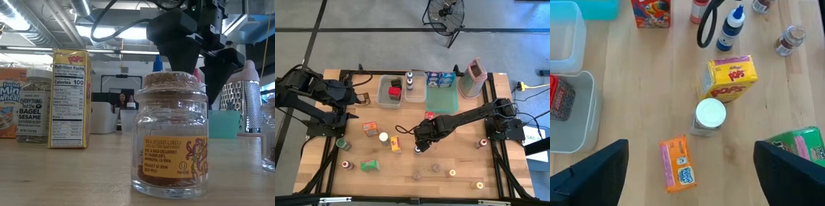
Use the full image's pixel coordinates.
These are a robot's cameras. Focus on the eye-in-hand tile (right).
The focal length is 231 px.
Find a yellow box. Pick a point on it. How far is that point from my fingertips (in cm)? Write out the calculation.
Where the fingertips would meet: pixel (690, 150), depth: about 11.0 cm
Yellow box: pixel (730, 77), depth: about 33.8 cm
Ahead = object depth - fingertip depth = 33.8 - 11.0 = 22.8 cm
Right of the fingertips: about 8.0 cm
Down from the fingertips: about -6.7 cm
Distance = sqrt(ahead^2 + right^2 + down^2) = sqrt(22.8^2 + 8.0^2 + (-6.7)^2) = 25.1 cm
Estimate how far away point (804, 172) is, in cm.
7.3
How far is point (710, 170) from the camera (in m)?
0.43
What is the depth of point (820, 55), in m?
0.49
